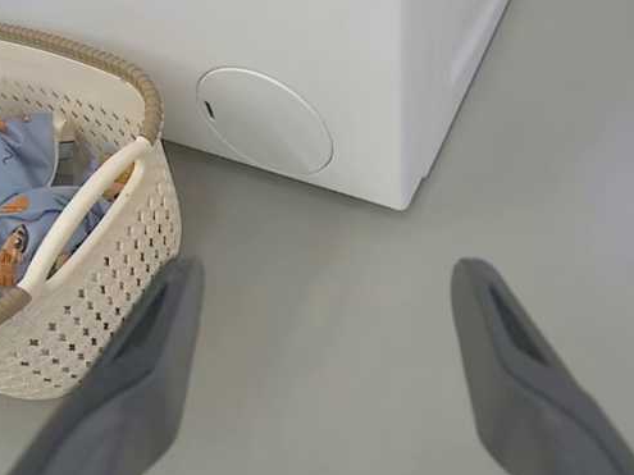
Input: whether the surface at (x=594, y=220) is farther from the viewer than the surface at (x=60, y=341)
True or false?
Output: true
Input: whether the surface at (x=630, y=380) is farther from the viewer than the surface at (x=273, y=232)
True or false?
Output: false
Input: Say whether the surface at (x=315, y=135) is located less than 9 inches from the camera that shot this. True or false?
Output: false
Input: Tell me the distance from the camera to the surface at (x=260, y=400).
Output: 15.9 inches
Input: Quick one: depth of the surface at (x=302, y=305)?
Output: 17.2 inches
